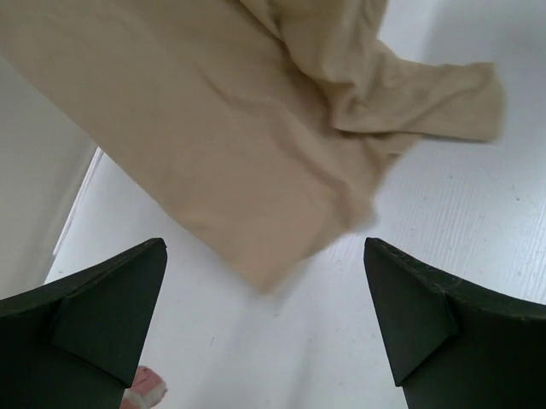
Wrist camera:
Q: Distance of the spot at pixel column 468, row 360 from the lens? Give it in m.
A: Looks like 0.071 m.
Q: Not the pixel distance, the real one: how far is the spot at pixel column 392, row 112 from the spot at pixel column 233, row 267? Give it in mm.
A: approx 238 mm
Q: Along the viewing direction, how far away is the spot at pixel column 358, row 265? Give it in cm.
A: Maybe 35.5 cm.
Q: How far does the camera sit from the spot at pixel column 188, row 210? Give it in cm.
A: It's roughly 33.9 cm from the lens.
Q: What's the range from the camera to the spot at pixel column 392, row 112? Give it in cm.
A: I'd estimate 35.2 cm.
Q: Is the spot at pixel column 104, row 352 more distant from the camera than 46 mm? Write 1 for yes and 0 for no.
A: 1
